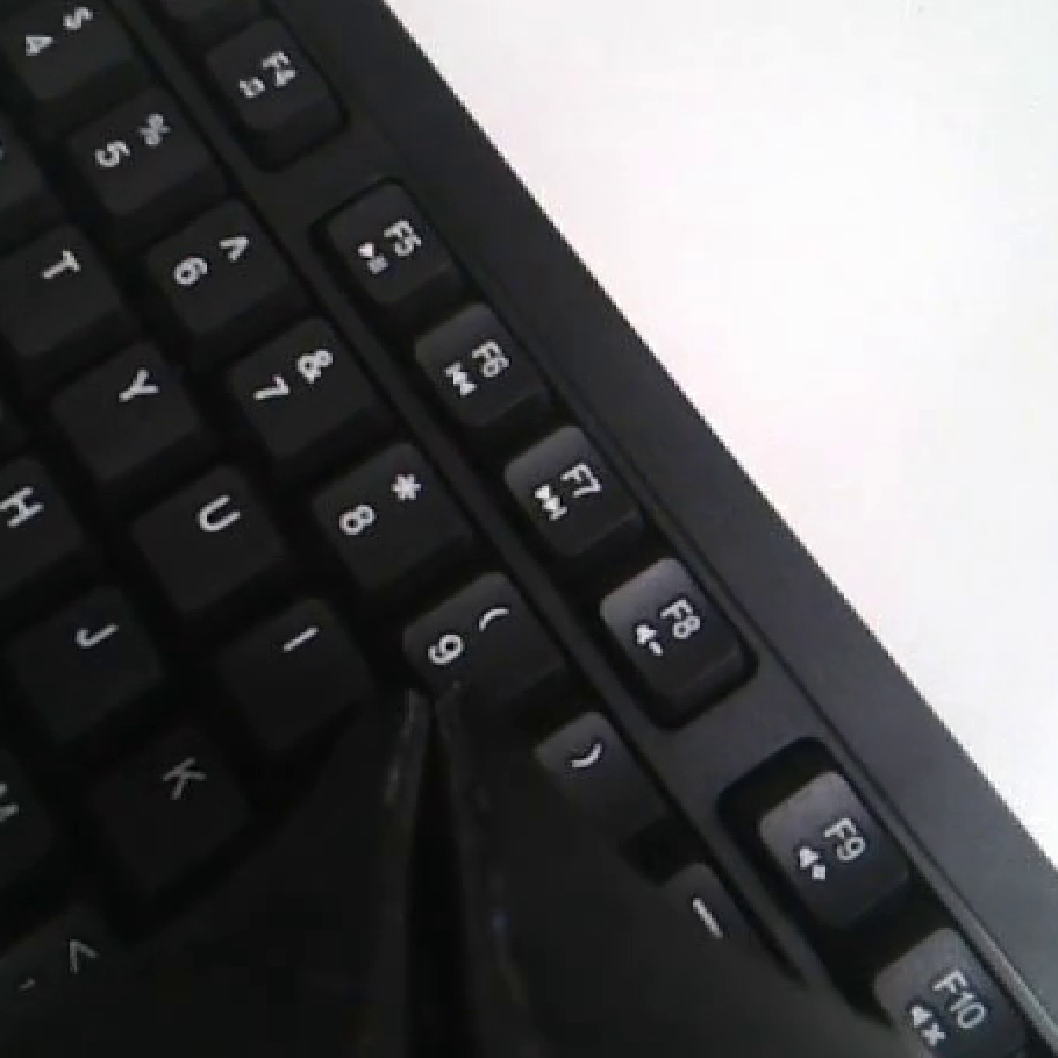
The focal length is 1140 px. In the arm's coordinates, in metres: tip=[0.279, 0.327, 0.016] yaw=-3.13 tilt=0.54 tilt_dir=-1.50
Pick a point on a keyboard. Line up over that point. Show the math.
Keyboard: pixel (154, 401)
Going straight down, the gripper lands at: (429, 827)
Offset right in the picture ~ -0.034 m
Offset up in the picture ~ 0.050 m
Picture right, in the arm's axes = (cos(yaw), sin(yaw)) = (cos(-3.13), sin(-3.13)) = (-1.000, -0.012)
Picture up, in the arm's axes = (-sin(yaw), cos(yaw)) = (0.012, -1.000)
Move = offset right * picture right + offset up * picture up = -0.034 * (-1.000, -0.012) + 0.050 * (0.012, -1.000) = (0.035, -0.050) m
Target = tip + move = (0.279, 0.327) + (0.035, -0.050) = (0.314, 0.277) m
Distance to move = sqrt(0.035**2 + (-0.050)**2) = 0.061 m
Lined up already (within 0.02 m)? 0.061 >= 0.02, so no
